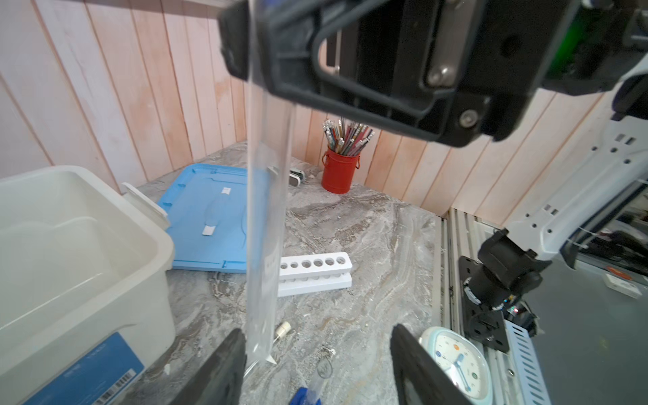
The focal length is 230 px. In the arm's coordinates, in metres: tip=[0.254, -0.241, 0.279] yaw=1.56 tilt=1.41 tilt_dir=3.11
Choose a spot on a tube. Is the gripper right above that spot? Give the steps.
Tube: pixel (268, 210)
Where the gripper would land: below the picture
Error right in the picture ~ -0.022 m
Error up in the picture ~ 0.021 m
Picture right, in the arm's axes = (cos(yaw), sin(yaw)) = (cos(1.56), sin(1.56)) = (0.011, 1.000)
Picture up, in the arm's axes = (-sin(yaw), cos(yaw)) = (-1.000, 0.011)
Move = error right * picture right + error up * picture up = -0.022 * (0.011, 1.000) + 0.021 * (-1.000, 0.011) = (-0.021, -0.022) m
New position = tip + move = (0.254, -0.241) + (-0.021, -0.022) = (0.233, -0.263) m
Distance to move = sqrt((-0.021)**2 + (-0.022)**2) = 0.030 m
Lined up (within 0.02 m)? 0.030 >= 0.02, so no
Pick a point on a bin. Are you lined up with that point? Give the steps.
Bin: pixel (150, 224)
Where the gripper would land: below the picture
Error right in the picture ~ -0.171 m
Error up in the picture ~ 0.147 m
Picture right, in the arm's axes = (cos(yaw), sin(yaw)) = (cos(1.56), sin(1.56)) = (0.011, 1.000)
Picture up, in the arm's axes = (-sin(yaw), cos(yaw)) = (-1.000, 0.011)
Move = error right * picture right + error up * picture up = -0.171 * (0.011, 1.000) + 0.147 * (-1.000, 0.011) = (-0.149, -0.169) m
New position = tip + move = (0.254, -0.241) + (-0.149, -0.169) = (0.105, -0.410) m
Distance to move = sqrt((-0.149)**2 + (-0.169)**2) = 0.225 m
Lined up (within 0.02 m)? 0.225 >= 0.02, so no
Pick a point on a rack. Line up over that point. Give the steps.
Rack: pixel (316, 271)
Where the gripper would land: below the picture
Error right in the picture ~ 0.026 m
Error up in the picture ~ 0.213 m
Picture right, in the arm's axes = (cos(yaw), sin(yaw)) = (cos(1.56), sin(1.56)) = (0.011, 1.000)
Picture up, in the arm's axes = (-sin(yaw), cos(yaw)) = (-1.000, 0.011)
Move = error right * picture right + error up * picture up = 0.026 * (0.011, 1.000) + 0.213 * (-1.000, 0.011) = (-0.213, 0.028) m
New position = tip + move = (0.254, -0.241) + (-0.213, 0.028) = (0.041, -0.213) m
Distance to move = sqrt((-0.213)**2 + 0.028**2) = 0.215 m
Lined up before the move (within 0.02 m)? 0.215 >= 0.02, so no
